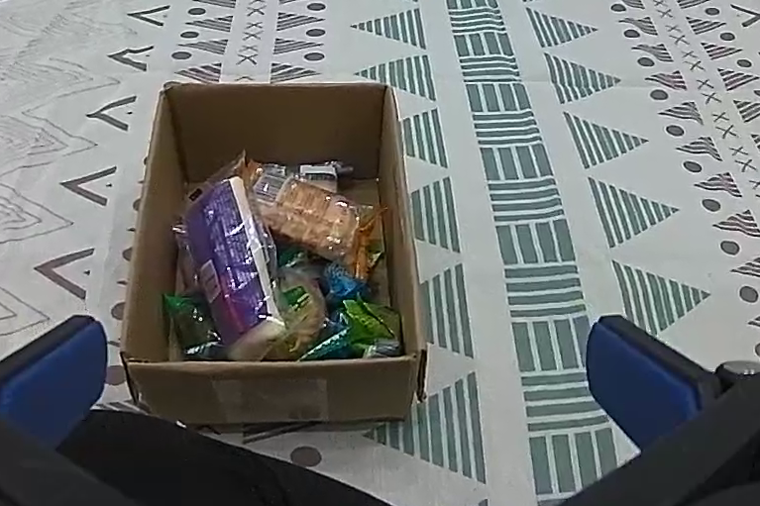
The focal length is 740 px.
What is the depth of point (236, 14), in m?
0.71
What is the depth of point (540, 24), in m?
0.71
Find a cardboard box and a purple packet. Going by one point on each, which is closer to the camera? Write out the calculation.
Cardboard box: at (204, 126), depth ≈ 48.7 cm
Purple packet: at (232, 252), depth ≈ 41.7 cm
Comparison: 41.7 < 48.7
Answer: purple packet
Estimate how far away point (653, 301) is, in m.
0.47
